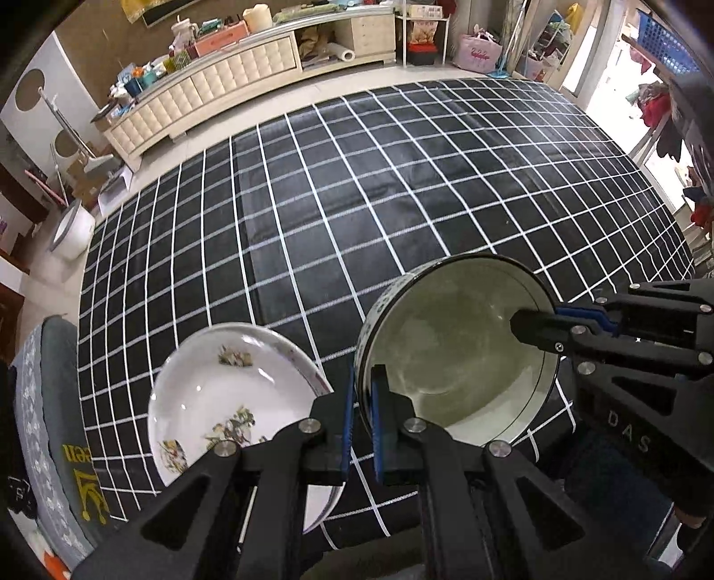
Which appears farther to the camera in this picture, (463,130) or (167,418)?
(463,130)

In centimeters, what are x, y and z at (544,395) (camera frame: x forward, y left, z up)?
(11.6, -9.8, -5.1)

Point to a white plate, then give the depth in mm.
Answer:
(232, 401), 203 mm

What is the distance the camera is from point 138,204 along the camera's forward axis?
0.340 m

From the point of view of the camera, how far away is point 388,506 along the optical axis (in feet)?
0.601

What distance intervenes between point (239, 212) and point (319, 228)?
111mm

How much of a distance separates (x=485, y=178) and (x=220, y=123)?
57.16 inches

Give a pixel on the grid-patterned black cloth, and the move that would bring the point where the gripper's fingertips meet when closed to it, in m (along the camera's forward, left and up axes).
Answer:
(357, 178), offset (0.174, 0.004, 0.181)

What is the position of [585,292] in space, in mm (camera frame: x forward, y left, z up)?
(235, -258, 9)

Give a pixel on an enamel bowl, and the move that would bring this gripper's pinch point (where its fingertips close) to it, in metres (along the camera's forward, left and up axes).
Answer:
[454, 352], offset (0.020, -0.055, 0.004)

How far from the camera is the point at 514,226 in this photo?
26.9 cm

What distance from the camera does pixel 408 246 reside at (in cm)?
26.7

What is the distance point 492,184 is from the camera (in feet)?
0.955

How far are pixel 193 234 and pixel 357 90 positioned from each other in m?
1.290

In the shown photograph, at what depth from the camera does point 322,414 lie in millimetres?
88

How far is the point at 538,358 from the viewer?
12.5 centimetres

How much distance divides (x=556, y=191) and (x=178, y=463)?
545 millimetres

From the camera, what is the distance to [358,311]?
24.8cm

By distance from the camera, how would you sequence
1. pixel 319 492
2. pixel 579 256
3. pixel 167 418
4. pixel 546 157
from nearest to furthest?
pixel 319 492 < pixel 167 418 < pixel 579 256 < pixel 546 157

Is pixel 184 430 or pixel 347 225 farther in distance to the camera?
pixel 347 225
